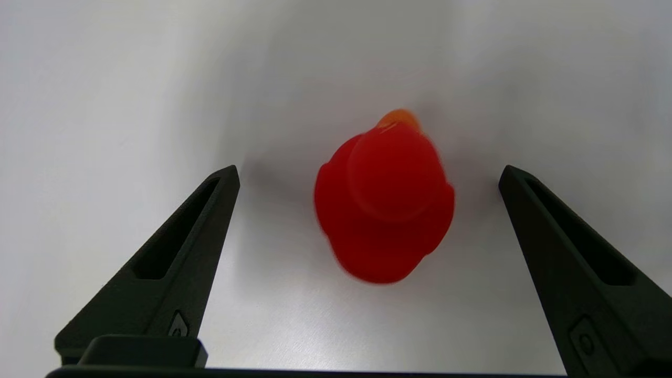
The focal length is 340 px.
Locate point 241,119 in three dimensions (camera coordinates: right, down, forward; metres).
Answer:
(-0.042, -0.032, 0.150)

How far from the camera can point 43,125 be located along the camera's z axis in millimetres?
151

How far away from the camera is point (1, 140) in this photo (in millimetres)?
151

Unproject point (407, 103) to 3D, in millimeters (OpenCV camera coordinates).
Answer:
(31, -39, 149)

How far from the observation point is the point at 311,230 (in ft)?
0.480

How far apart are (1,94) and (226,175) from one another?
0.123 m

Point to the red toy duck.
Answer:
[385,202]

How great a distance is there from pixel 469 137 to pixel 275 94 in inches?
3.43

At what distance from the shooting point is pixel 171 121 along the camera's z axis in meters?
0.150

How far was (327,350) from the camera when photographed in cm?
14.2

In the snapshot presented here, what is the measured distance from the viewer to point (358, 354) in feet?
0.466

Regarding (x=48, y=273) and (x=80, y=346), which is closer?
(x=80, y=346)

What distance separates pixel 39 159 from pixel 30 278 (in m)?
0.052

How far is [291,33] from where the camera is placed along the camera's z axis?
0.152 m

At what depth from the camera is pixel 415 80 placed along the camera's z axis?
15.0 centimetres

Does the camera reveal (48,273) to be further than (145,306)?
Yes

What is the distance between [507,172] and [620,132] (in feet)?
0.218
